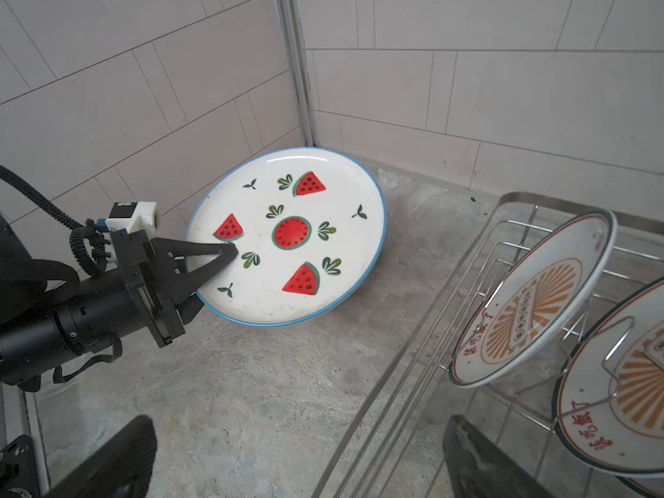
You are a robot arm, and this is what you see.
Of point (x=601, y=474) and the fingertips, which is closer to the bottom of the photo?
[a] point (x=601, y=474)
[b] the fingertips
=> [a] point (x=601, y=474)
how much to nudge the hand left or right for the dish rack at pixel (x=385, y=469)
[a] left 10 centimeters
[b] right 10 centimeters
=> [b] right 10 centimeters
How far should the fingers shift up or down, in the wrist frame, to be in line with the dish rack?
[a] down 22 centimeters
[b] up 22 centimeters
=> [a] down 22 centimeters
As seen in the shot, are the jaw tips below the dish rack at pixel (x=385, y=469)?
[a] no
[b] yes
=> [a] no
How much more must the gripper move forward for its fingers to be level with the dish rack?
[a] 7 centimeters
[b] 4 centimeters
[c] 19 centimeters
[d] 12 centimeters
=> [d] 12 centimeters
